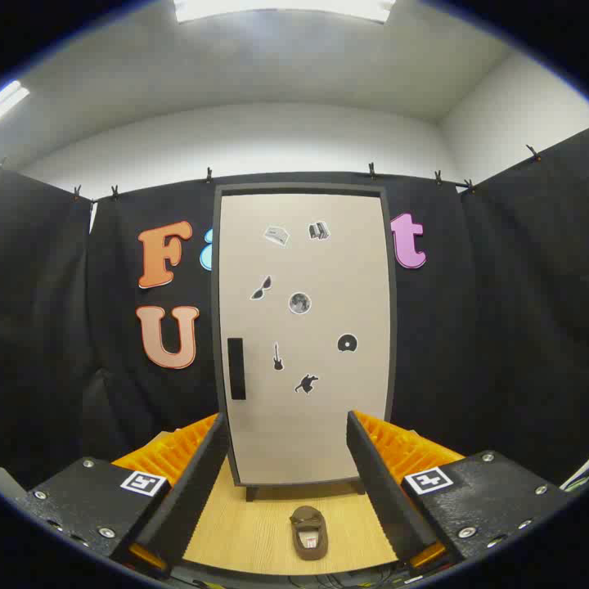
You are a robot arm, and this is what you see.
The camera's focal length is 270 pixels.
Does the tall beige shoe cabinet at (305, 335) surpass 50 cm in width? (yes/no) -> No
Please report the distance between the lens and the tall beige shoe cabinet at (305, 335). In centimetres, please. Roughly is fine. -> 51
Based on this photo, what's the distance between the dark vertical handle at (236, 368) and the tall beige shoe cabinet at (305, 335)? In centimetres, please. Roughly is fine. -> 15
